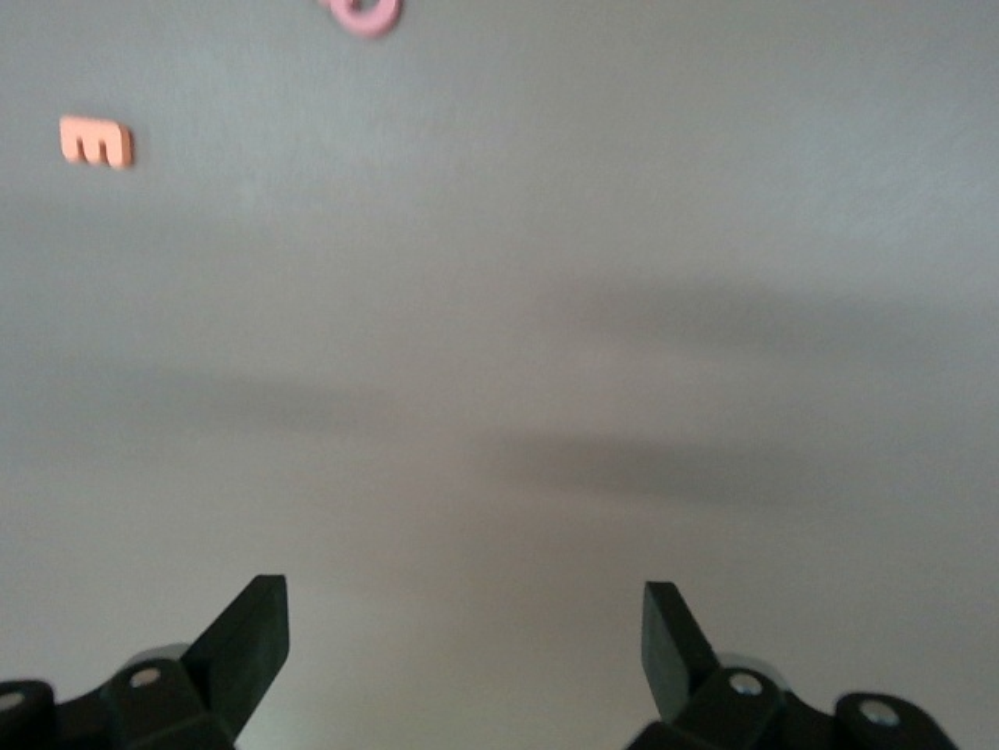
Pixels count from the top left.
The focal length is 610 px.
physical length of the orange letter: 3.5 cm.
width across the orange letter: 2.3 cm.
